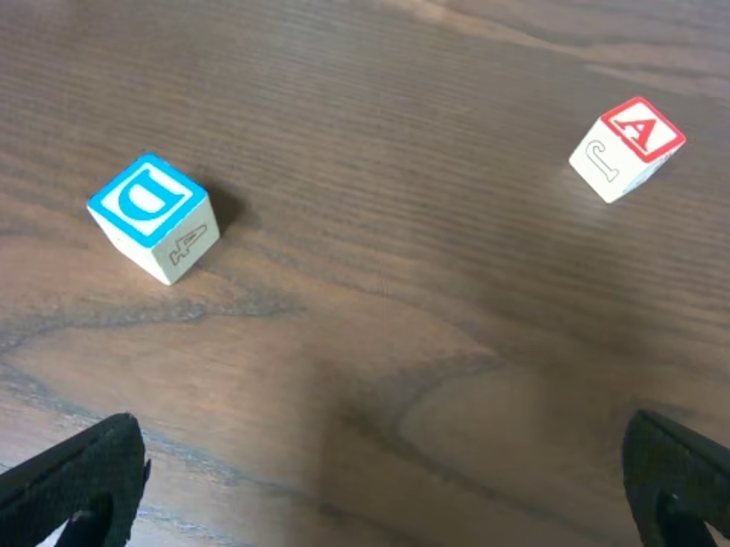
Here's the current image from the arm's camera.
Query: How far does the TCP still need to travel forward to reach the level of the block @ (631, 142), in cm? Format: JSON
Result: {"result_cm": 14.1}
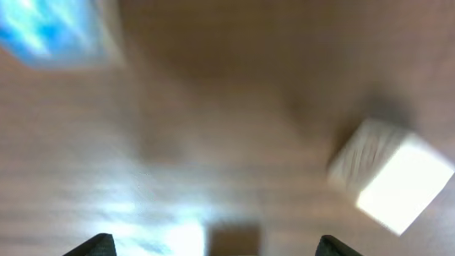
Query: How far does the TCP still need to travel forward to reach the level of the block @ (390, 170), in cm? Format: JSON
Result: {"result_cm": 3.1}
